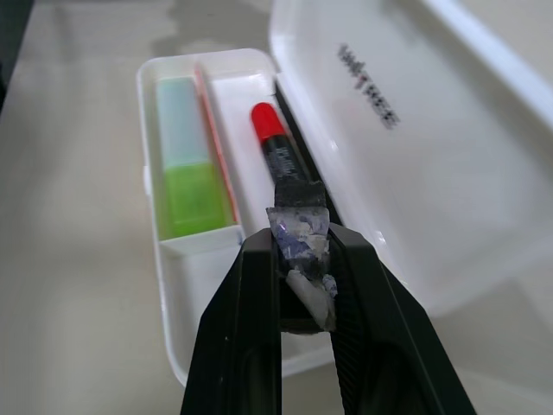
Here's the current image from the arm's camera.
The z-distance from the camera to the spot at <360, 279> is 66 millimetres.
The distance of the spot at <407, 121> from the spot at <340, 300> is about 69 millimetres.
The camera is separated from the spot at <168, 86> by 190 millimetres.
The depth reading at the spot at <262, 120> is 177 millimetres.
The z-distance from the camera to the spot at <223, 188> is 155 millimetres.
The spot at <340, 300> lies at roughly 72 millimetres from the camera.
